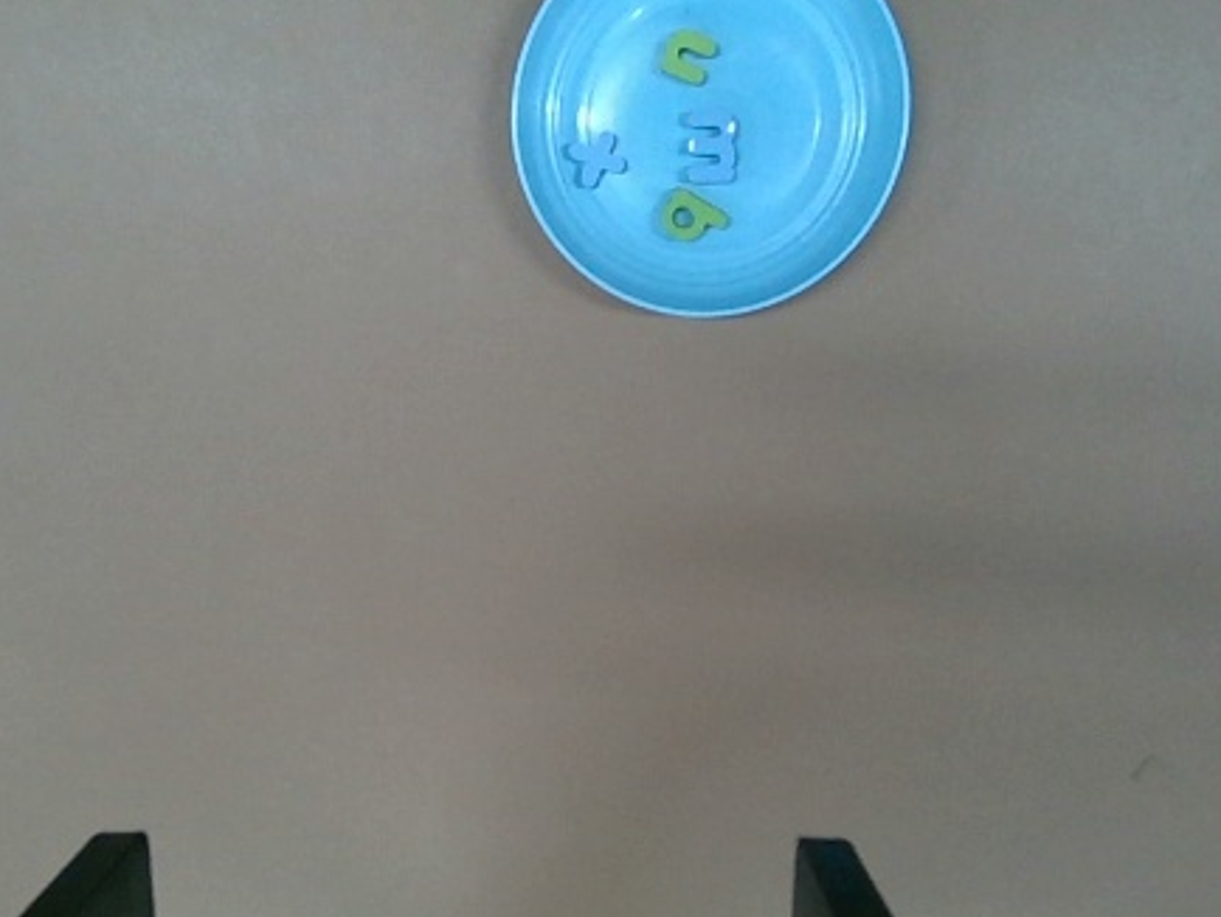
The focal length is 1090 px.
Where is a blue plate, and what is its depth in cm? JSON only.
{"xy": [710, 88], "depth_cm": 56.3}
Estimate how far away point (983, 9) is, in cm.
55.2
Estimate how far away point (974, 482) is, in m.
0.613
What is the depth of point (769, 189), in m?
0.573
